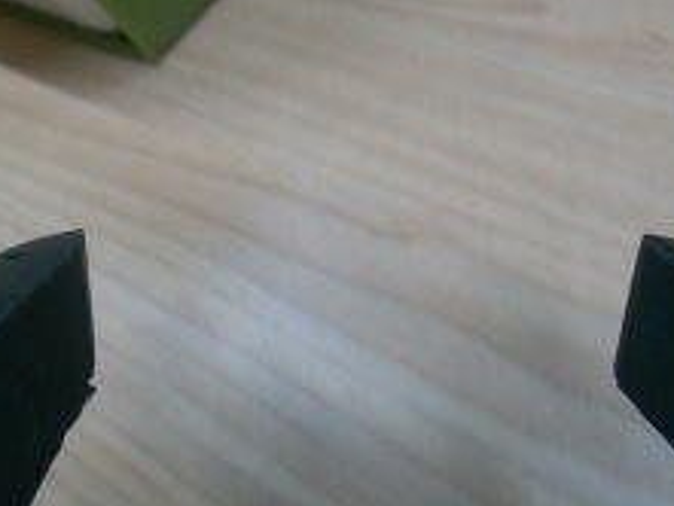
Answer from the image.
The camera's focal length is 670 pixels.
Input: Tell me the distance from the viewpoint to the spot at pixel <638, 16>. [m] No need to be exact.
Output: 0.20
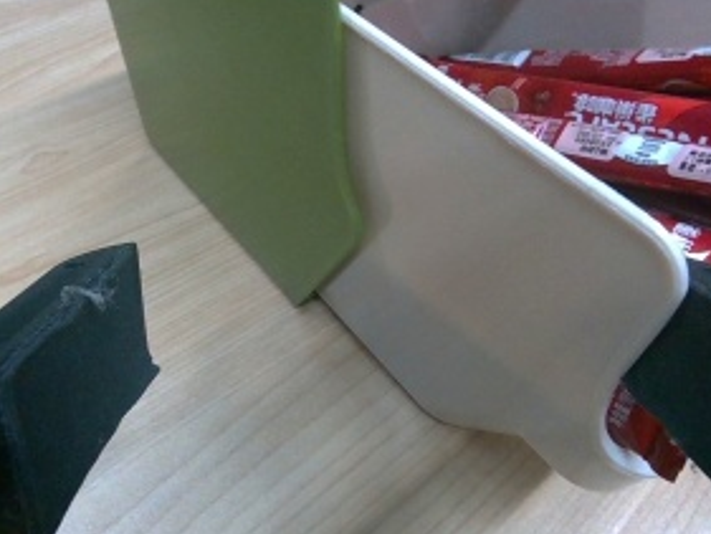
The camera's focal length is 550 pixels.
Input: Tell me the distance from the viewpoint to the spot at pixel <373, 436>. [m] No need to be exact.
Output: 0.17
